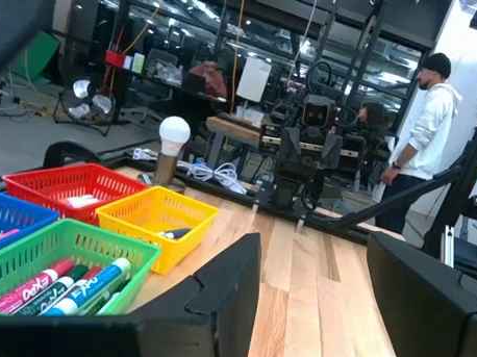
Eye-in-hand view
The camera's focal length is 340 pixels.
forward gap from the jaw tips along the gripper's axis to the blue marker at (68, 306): 5.5 inches
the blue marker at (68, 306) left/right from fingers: Left by 7.8 inches
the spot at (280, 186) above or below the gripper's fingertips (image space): Above
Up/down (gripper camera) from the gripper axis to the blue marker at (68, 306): Down
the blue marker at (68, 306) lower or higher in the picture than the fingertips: Lower
